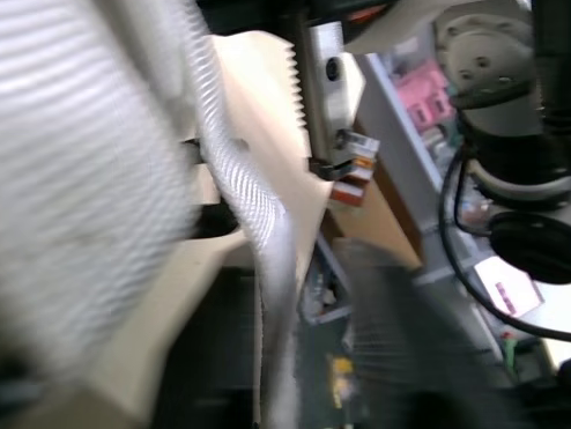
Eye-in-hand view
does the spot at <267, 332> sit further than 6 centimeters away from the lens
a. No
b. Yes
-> b. Yes
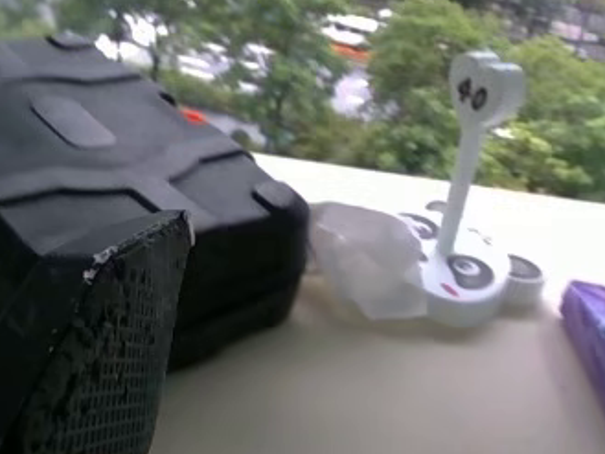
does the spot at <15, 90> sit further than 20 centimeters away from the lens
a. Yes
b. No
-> a. Yes
